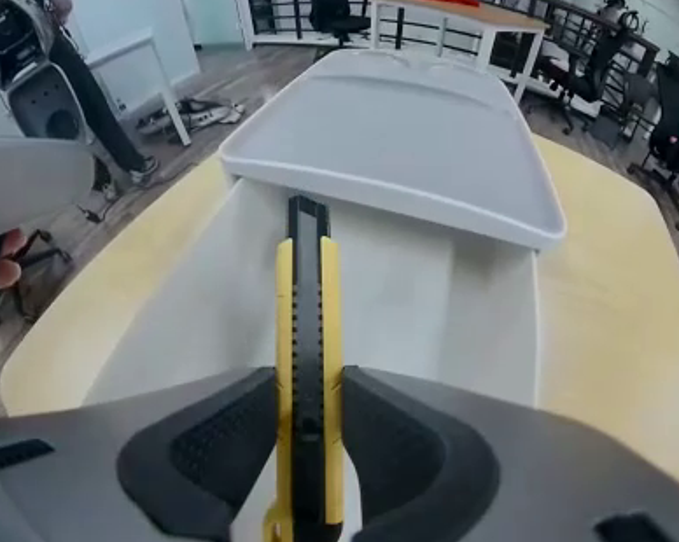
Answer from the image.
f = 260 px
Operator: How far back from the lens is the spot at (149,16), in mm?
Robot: Approximately 1432 millimeters.
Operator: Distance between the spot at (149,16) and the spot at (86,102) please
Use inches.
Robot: Approximately 73.4 inches.
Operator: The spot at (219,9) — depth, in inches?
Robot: Approximately 87.1 inches.
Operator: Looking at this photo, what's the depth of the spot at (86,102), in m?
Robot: Approximately 0.740 meters.
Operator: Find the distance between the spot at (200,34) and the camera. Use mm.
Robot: Approximately 2524 millimeters.
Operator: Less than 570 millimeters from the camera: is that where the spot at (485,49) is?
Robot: No.
